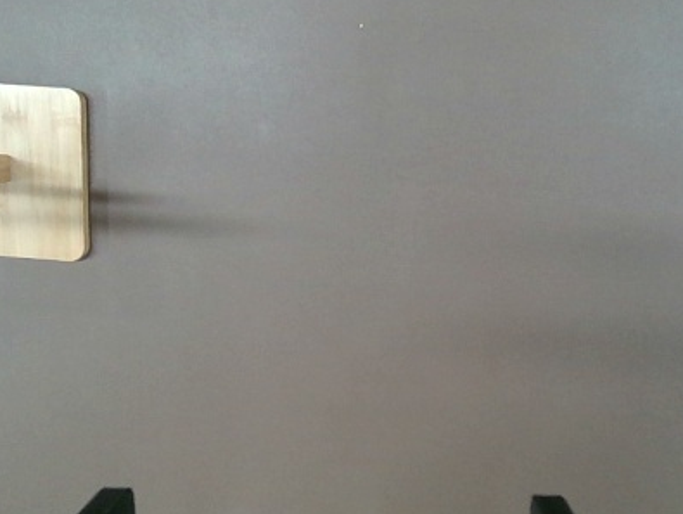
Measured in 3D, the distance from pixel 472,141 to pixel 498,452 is 31 centimetres.
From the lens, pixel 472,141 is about 61 centimetres away.
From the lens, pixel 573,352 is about 64 centimetres away.
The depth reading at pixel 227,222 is 64 centimetres.
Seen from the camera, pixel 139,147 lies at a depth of 63 centimetres.
